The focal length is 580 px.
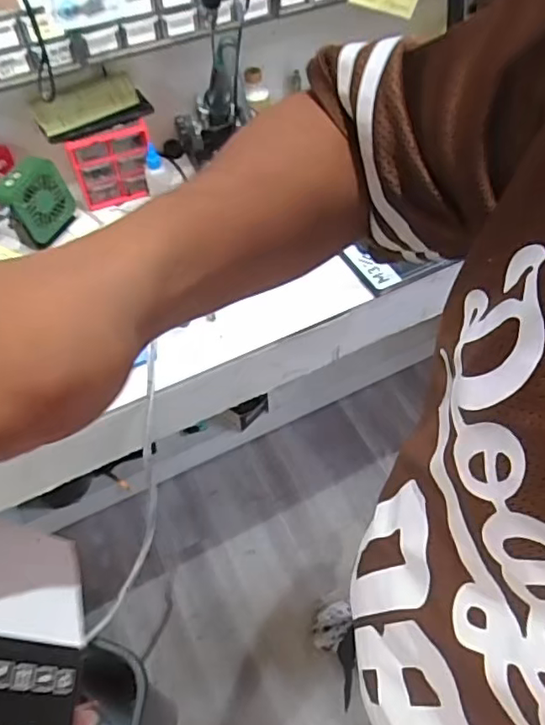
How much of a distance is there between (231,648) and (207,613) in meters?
0.10

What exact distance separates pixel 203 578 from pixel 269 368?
0.74m

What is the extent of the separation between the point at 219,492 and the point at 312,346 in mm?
743

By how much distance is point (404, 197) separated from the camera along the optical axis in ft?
1.01

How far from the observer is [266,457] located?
1.52 meters

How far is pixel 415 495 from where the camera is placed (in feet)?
1.06

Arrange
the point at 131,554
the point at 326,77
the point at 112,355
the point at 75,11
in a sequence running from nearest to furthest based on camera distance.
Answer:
the point at 112,355, the point at 326,77, the point at 75,11, the point at 131,554

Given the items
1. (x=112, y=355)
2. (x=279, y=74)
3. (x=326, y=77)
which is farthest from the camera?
(x=279, y=74)

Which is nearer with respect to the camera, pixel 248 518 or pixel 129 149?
pixel 129 149

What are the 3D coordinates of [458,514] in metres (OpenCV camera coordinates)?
(0.085, 0.070, 0.258)

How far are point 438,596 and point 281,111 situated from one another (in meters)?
0.27

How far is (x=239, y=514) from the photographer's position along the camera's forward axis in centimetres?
144.4

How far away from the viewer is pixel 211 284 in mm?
261

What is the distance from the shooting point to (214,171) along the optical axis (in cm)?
26.7

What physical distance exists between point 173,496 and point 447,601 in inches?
49.70

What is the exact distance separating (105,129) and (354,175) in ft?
2.19

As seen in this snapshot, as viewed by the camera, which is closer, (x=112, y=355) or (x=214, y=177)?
(x=112, y=355)

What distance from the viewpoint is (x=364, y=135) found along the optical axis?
0.31 m

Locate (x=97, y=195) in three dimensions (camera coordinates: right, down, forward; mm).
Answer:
(-277, -265, 936)

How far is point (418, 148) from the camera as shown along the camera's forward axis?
0.944ft

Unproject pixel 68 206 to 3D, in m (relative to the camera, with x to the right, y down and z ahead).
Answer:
(-0.311, -0.239, 0.905)

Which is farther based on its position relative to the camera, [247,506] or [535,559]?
[247,506]

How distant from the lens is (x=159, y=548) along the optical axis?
4.569 ft
